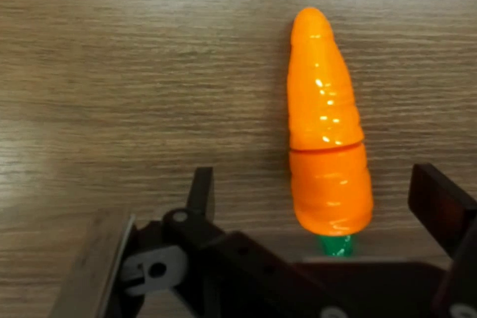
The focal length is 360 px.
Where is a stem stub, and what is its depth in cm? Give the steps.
Position in the image: (337, 245)
Edges: (321, 245), (355, 245)
Apparent size = 355 − 321 = 34 px
True size ≈ 1.4 cm
Distance from the camera = focal length × true size ÷ apparent size = 360 × 1.4 ÷ 34 = 14.8 cm
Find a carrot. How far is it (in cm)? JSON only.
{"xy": [325, 110], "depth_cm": 14.7}
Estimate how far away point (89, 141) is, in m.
0.182
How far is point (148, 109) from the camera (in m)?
0.179
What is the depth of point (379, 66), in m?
0.179
